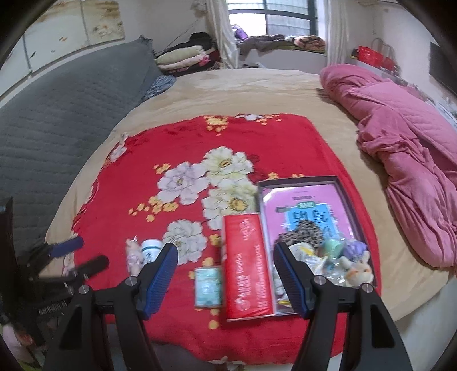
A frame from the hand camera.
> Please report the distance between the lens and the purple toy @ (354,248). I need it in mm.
About 258 mm
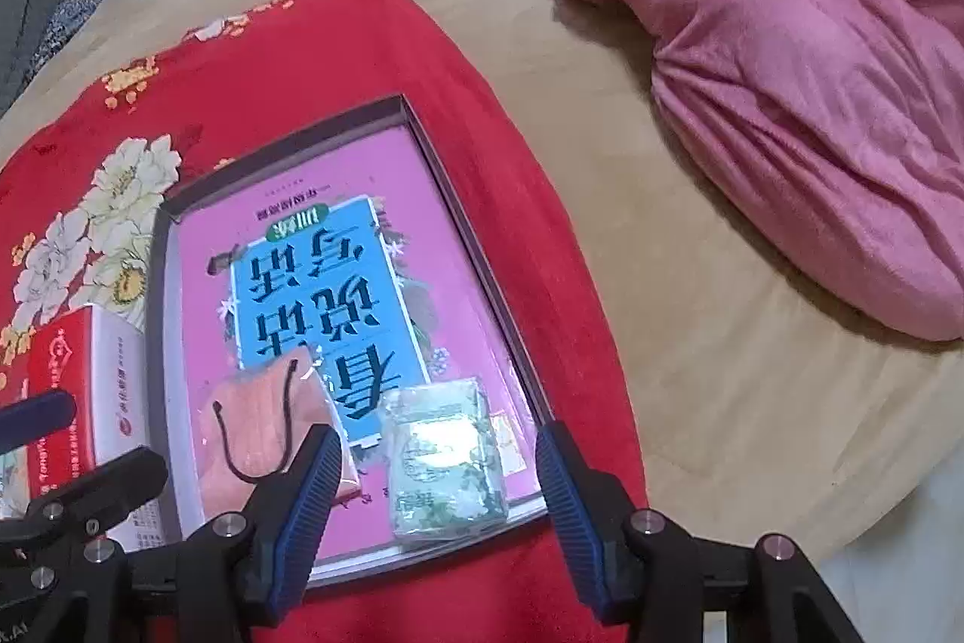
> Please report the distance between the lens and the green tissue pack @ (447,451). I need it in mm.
About 209 mm
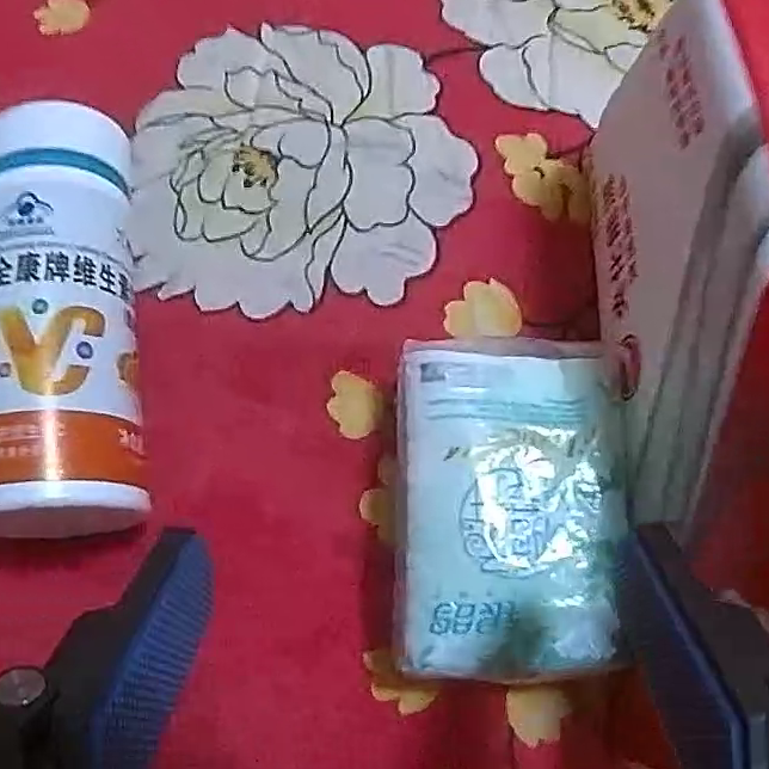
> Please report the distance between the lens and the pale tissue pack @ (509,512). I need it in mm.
About 153 mm
